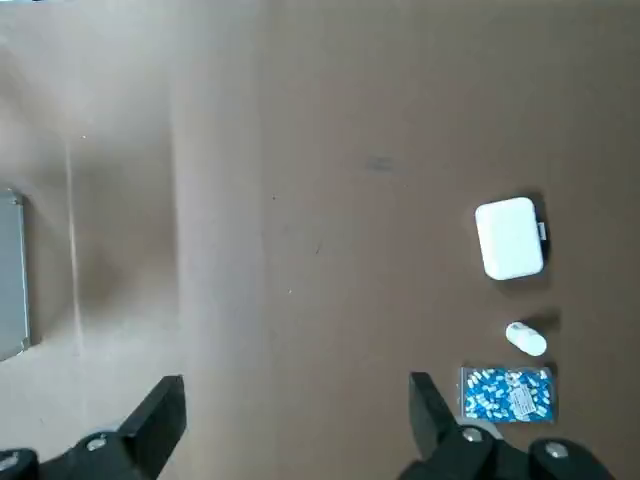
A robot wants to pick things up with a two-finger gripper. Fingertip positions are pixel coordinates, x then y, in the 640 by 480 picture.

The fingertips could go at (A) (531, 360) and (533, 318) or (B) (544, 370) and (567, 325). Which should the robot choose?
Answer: A

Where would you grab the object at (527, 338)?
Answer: [[515, 349], [533, 326]]

